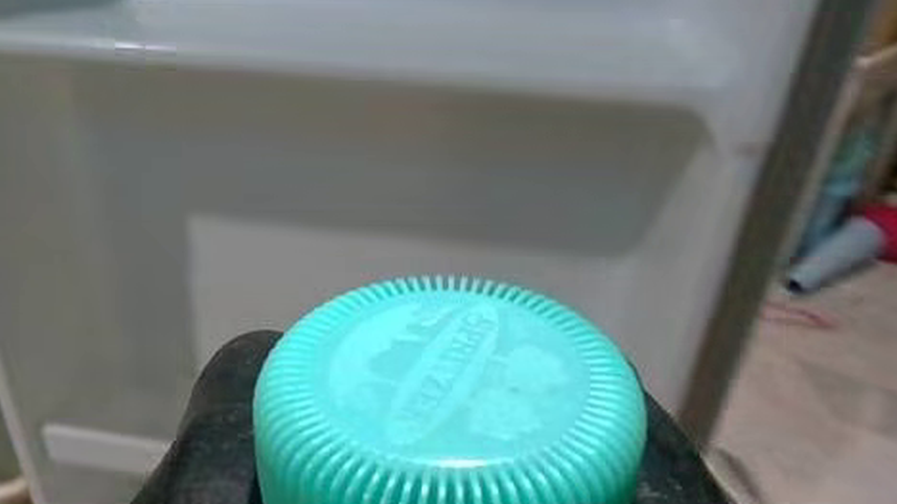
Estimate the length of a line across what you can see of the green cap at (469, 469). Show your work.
Actual span ≈ 3.0 cm
Edges: (259, 469), (637, 469)
Span in pixels = 637 - 259 = 378 px
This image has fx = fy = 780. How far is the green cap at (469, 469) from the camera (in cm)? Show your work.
Distance from the camera = focal length × actual span / span in pixels = 780 × 3.0 / 378 = 6.2 cm
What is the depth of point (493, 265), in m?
0.39
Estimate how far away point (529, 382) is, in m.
0.07
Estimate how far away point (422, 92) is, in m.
0.31
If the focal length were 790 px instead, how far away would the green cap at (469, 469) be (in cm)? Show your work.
Distance from the camera = focal length × actual span / span in pixels = 790 × 3.0 / 378 = 6.3 cm
